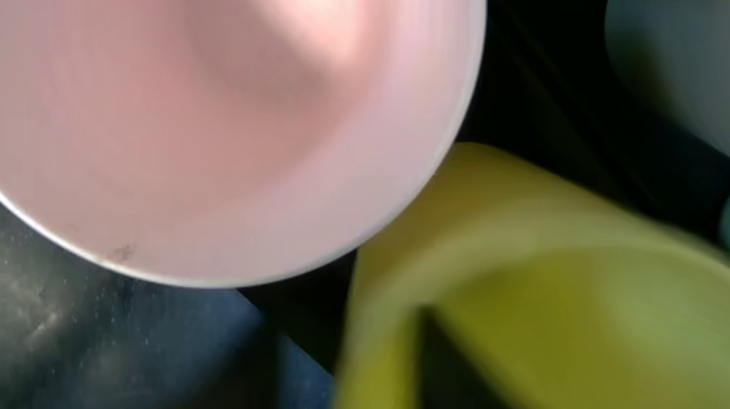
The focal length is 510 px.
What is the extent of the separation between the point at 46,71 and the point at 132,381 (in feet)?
0.45

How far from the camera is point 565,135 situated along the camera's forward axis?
0.522ft

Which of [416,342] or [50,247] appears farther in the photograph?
[50,247]

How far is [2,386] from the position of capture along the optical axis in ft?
0.58

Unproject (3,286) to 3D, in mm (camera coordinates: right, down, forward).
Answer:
(-125, 28, 166)

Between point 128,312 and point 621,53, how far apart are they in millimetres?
174

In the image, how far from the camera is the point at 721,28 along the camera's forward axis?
0.342 ft

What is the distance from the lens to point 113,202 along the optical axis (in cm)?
7.9

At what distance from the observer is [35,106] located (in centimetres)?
7.5

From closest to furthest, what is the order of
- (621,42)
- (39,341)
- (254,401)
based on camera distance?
(254,401) < (621,42) < (39,341)

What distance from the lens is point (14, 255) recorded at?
16.3 centimetres

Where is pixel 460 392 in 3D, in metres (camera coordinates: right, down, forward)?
(0.013, 0.026, 0.071)

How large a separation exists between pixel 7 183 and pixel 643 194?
0.558ft

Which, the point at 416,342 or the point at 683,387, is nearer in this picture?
the point at 416,342

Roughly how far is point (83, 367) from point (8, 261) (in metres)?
0.05

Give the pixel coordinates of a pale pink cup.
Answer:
[180,71]

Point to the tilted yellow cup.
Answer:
(569, 306)

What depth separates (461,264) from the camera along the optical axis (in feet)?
0.28

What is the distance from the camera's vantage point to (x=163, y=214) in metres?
0.08
